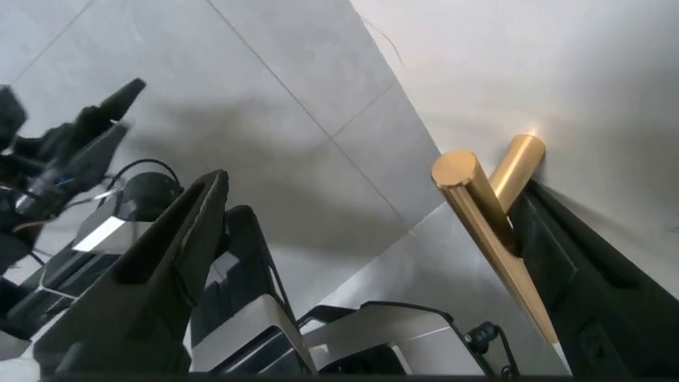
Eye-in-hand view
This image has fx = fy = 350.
Q1. Estimate how far the surface at (296, 103) lies from the surface at (196, 123) in the physical scene. Answer in centimeters.
A1. Close to 17.1 cm.

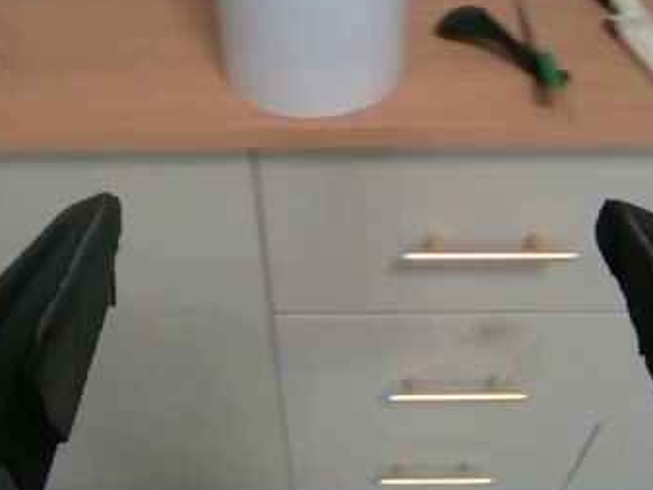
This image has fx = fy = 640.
Q2. Estimate how far the surface at (502, 237) lies from the surface at (489, 456) in the physical scene. Answer in centimeters.
A2. Close to 40.9 cm.

